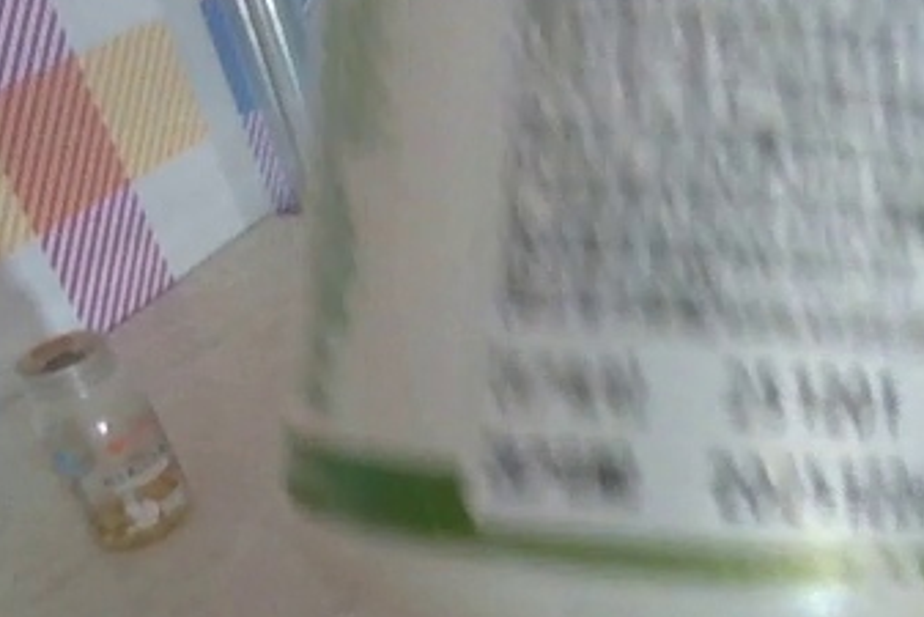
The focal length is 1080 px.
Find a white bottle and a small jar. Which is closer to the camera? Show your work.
White bottle: pixel (708, 72), depth ≈ 5.7 cm
Small jar: pixel (100, 429), depth ≈ 47.5 cm
Compare the depths: 5.7 < 47.5
Answer: white bottle
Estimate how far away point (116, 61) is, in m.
0.73
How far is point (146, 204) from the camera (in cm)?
76.2
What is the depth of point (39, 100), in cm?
68.0
